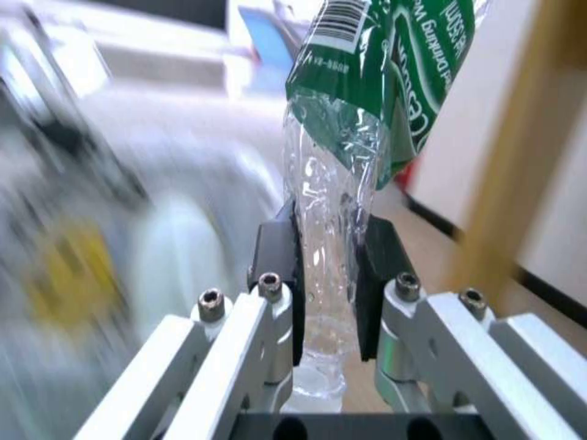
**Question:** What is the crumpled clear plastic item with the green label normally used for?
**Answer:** Holding drinking water

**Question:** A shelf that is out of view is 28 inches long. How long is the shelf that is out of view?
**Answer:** 28 inches

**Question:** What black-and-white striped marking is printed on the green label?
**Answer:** A barcode

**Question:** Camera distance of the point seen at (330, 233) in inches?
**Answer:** 4.0 in

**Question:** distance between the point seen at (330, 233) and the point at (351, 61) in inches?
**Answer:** 1.8 in

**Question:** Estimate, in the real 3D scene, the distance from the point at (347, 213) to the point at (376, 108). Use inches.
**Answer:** 1.2 in

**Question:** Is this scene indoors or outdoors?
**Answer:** Indoors

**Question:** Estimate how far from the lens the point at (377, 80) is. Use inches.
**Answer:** 4.1 in

